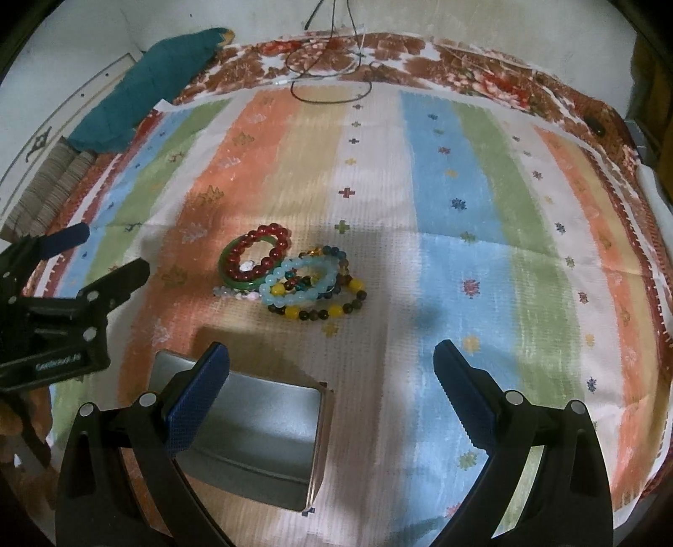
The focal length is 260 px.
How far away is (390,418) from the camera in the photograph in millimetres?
190

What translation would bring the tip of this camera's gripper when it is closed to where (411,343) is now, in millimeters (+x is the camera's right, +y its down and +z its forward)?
(67, 25, 91)

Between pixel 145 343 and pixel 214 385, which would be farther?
pixel 145 343

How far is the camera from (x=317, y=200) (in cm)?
30.2

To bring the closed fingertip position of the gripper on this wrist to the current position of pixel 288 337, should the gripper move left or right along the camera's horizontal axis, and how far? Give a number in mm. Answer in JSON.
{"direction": "left", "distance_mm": 45}

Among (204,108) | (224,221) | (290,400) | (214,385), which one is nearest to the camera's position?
(214,385)

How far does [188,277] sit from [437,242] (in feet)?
0.926

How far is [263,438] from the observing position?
186mm

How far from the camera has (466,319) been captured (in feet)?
0.747

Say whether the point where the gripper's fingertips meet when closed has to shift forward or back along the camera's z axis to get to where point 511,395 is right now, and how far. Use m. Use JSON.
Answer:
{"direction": "back", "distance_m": 0.064}

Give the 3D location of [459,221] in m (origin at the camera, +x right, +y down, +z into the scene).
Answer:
(0.146, -0.063, 0.277)

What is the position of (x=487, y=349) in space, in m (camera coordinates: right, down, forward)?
(0.147, 0.072, 0.212)

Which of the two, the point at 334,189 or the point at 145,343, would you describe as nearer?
the point at 145,343

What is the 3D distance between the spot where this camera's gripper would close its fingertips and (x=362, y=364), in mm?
99

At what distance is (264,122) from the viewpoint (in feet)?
1.302

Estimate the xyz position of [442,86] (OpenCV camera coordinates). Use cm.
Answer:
(25.6, -45.5, 46.0)

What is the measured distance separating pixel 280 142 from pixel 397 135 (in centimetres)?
18.6

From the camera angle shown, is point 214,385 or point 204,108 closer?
point 214,385

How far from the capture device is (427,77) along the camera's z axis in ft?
1.567

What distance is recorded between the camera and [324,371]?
0.218m

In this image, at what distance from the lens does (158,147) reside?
1.356 feet

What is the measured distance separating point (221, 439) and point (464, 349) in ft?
0.787

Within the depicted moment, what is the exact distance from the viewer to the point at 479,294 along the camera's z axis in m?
0.237

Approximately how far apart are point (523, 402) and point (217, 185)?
39.4 centimetres

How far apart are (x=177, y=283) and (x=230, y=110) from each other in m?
0.406

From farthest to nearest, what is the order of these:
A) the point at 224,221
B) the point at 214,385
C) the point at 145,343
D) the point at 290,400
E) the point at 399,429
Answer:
the point at 224,221, the point at 145,343, the point at 399,429, the point at 290,400, the point at 214,385

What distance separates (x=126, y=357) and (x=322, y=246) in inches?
10.45
